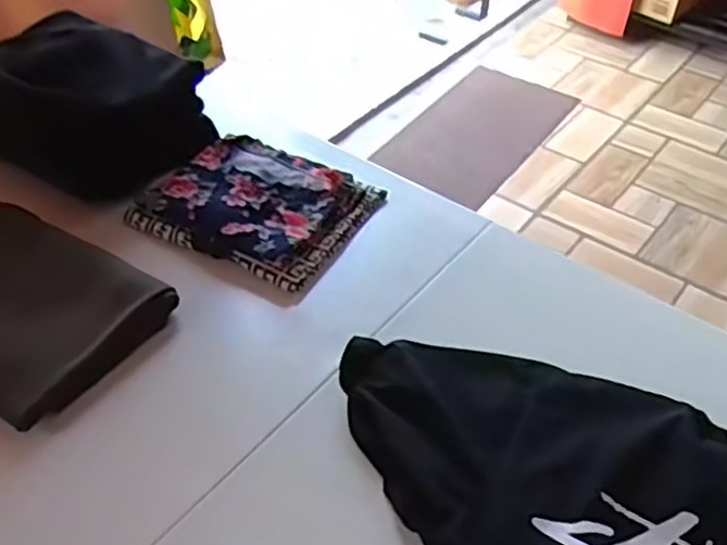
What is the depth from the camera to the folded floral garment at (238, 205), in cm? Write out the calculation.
Edges: (123, 220), (385, 192)
Real size across the line of sight ~ 33.7 cm
Size in pixels = sqrt((385 - 123)**2 + (220 - 192)**2) = 263 px
Focal length ~ 750 px
Distance from the camera = focal length * real size / size in pixels = 750 * 33.7 / 263 = 96.1 cm
